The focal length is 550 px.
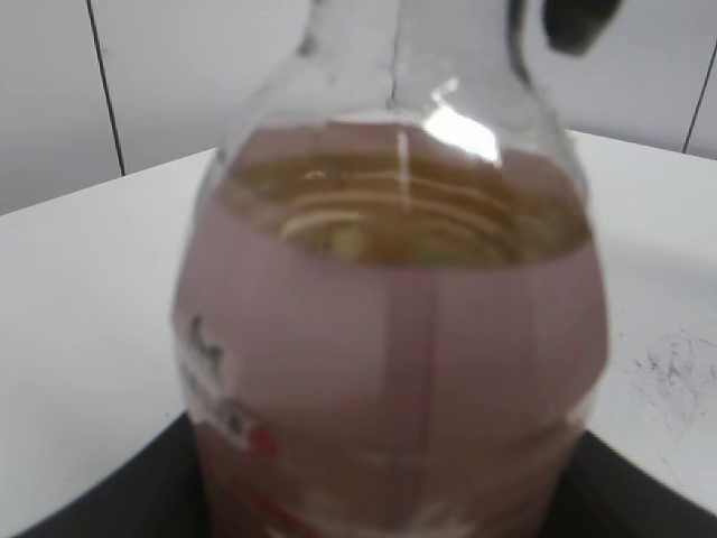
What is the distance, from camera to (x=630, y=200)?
431 mm

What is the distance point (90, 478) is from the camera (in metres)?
0.202

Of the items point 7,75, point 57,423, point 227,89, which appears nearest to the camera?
point 57,423

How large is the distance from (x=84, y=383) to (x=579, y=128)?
1.680ft

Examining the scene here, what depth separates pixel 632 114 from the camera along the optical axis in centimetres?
53.8

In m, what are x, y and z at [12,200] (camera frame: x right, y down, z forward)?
(-0.289, -0.044, 0.460)

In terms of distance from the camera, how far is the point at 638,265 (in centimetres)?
34.3

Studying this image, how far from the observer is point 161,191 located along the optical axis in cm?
40.5

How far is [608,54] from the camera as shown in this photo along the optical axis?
0.525 metres

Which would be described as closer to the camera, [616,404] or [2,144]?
[616,404]

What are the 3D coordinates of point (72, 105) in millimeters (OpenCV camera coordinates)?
(-246, -126, 472)

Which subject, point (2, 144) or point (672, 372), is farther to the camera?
point (2, 144)

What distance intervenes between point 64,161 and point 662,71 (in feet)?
1.773

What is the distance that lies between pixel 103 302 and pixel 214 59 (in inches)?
13.52

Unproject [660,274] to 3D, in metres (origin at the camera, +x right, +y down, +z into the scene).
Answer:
(0.182, 0.012, 0.337)

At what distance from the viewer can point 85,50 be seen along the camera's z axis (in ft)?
1.522

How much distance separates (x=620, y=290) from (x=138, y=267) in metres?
0.276

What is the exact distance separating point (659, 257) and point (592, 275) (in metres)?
0.071

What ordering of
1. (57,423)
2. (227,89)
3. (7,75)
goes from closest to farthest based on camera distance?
(57,423) < (7,75) < (227,89)

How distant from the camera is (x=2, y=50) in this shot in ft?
1.376

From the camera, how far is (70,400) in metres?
0.231

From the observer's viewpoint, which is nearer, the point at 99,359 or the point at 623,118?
the point at 99,359

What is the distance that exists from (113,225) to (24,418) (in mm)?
160
